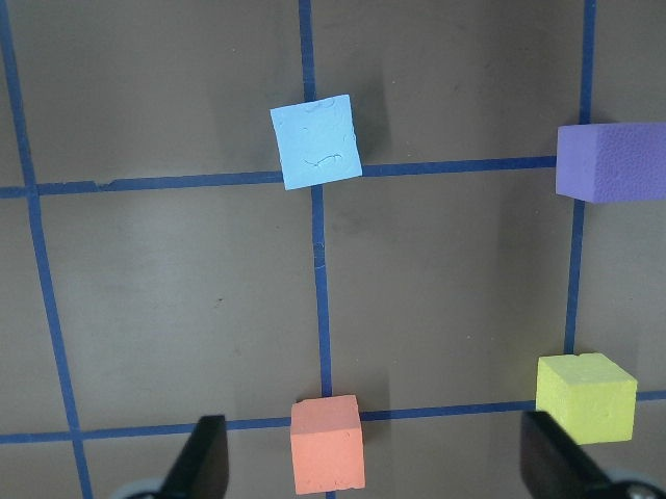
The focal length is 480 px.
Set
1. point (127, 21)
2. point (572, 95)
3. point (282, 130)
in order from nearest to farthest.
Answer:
point (282, 130)
point (127, 21)
point (572, 95)

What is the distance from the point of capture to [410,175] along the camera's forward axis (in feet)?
1.395

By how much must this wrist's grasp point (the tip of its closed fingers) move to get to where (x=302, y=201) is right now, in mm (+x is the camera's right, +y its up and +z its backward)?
(-41, 100, -266)

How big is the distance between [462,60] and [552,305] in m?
0.239

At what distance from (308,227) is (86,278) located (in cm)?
20.4

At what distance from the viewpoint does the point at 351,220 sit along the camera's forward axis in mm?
432

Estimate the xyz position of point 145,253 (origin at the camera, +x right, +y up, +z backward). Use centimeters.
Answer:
(-16.9, -0.3, -43.0)

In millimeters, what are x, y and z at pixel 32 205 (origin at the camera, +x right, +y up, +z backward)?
(-261, 38, -416)

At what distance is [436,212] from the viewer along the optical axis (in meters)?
0.434

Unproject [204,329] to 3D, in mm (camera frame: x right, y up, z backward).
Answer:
(-121, -74, -448)

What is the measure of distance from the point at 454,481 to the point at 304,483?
0.171 m

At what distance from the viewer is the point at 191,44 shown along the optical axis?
394mm

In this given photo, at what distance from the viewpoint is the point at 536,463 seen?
134 millimetres

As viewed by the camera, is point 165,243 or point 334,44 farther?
point 165,243

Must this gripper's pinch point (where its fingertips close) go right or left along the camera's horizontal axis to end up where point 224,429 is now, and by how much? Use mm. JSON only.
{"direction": "left", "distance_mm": 44}

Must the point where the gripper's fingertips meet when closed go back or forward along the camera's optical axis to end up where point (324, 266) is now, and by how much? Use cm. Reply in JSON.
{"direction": "forward", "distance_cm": 28.0}

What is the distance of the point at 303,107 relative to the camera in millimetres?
353

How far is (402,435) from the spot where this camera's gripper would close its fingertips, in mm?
351

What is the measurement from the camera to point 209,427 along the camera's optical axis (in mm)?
136

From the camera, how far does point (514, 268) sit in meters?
0.449

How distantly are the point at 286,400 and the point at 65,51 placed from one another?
36.1 centimetres

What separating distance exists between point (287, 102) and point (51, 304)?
279mm

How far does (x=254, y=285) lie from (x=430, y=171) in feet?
0.616

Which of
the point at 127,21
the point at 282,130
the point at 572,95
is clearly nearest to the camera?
the point at 282,130

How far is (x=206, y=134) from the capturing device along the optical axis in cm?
41.0

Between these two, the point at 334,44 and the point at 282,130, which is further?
the point at 334,44

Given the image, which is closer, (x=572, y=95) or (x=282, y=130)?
(x=282, y=130)
